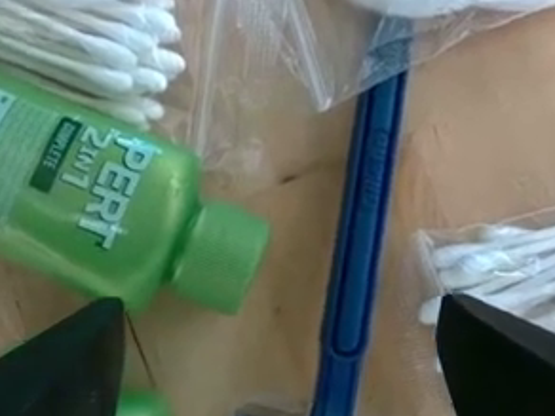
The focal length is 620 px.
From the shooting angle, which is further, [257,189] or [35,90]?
[257,189]

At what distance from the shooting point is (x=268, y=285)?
146 millimetres

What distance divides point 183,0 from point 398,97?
0.054m

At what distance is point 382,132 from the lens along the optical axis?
144mm

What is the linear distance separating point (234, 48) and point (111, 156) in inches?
1.65

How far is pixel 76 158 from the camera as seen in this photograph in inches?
4.78

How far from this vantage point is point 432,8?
136 mm

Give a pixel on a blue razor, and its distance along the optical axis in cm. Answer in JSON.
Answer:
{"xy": [344, 323], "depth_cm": 13.5}

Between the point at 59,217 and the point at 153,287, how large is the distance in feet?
0.077

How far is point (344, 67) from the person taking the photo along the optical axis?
0.143 m

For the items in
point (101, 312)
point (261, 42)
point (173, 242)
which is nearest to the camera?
point (101, 312)

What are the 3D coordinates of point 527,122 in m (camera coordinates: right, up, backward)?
(0.060, 0.021, -0.155)

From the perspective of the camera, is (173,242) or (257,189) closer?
(173,242)

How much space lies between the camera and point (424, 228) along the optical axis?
5.92 inches

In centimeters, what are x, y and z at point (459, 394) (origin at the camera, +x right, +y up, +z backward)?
(2.9, -3.0, -10.0)

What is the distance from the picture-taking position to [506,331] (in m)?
0.089

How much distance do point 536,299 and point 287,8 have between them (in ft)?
0.282

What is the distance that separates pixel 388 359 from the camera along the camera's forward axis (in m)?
0.147
